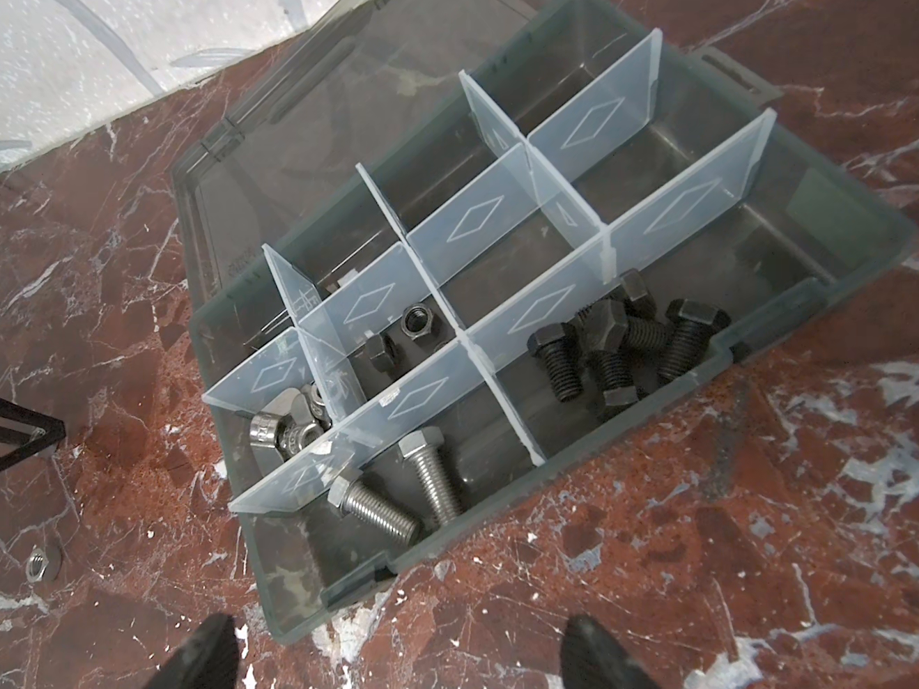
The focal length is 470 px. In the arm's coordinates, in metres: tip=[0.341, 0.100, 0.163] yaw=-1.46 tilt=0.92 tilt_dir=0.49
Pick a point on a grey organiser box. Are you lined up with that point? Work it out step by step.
Grey organiser box: pixel (637, 416)
Where the gripper would land, going straight down: (533, 590)
Gap right in the image ~ 0.056 m
Gap up in the image ~ 0.060 m
Image right, in the arm's axes = (cos(yaw), sin(yaw)) = (cos(-1.46), sin(-1.46)) = (0.111, -0.994)
Image up, in the arm's axes = (-sin(yaw), cos(yaw)) = (0.994, 0.111)
Move = gap right * image right + gap up * image up = 0.056 * (0.111, -0.994) + 0.060 * (0.994, 0.111) = (0.066, -0.049) m
Target = tip + move = (0.341, 0.100) + (0.066, -0.049) = (0.407, 0.051) m
Length of the move = sqrt(0.066**2 + (-0.049)**2) = 0.082 m
Lined up (within 0.02 m)? 0.082 >= 0.02, so no
